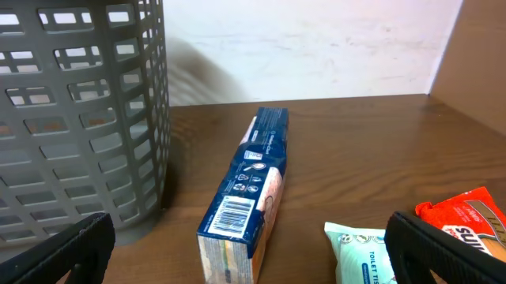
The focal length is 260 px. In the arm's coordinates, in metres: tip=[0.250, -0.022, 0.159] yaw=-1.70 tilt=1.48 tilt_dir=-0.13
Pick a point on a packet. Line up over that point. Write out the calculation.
Packet: at (468, 216)
Where the gripper would land: below the image
Offset right in the image ≈ 0.226 m
Offset up in the image ≈ 0.129 m
Image right, in the arm's axes = (cos(yaw), sin(yaw)) = (cos(-1.70), sin(-1.70)) = (-0.129, -0.992)
Image up, in the arm's axes = (-sin(yaw), cos(yaw)) = (0.992, -0.129)
Move = offset right × image right + offset up × image up = 0.226 × (-0.129, -0.992) + 0.129 × (0.992, -0.129) = (0.099, -0.241) m
Target = tip + move = (0.250, -0.022) + (0.099, -0.241) = (0.349, -0.263) m
Distance to move = √(0.099² + (-0.241)²) = 0.261 m
Already lined up (within 0.02 m)? 0.261 ≥ 0.02, so no
